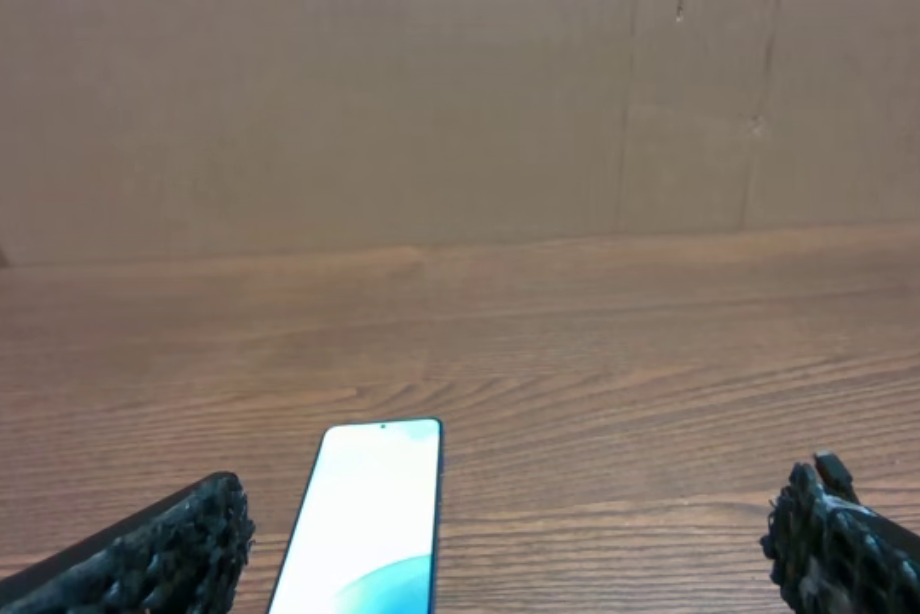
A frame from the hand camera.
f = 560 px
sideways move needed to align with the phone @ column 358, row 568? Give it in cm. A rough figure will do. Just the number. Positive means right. -8
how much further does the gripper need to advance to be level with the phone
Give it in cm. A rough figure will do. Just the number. 11
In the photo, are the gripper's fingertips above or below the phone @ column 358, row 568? above
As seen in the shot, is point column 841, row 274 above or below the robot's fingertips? above
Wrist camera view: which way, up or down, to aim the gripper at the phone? down
